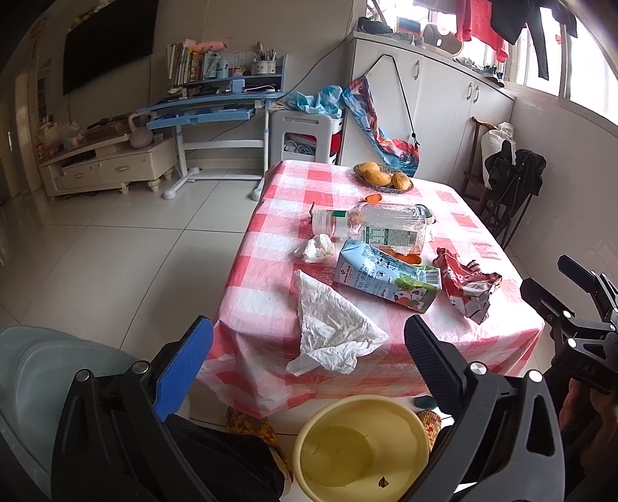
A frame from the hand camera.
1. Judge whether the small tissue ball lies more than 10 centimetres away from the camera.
Yes
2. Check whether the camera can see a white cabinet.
Yes
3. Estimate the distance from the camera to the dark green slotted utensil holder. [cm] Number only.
No dark green slotted utensil holder in view
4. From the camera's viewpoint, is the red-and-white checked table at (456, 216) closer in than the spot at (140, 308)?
Yes
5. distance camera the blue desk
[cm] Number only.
96.5
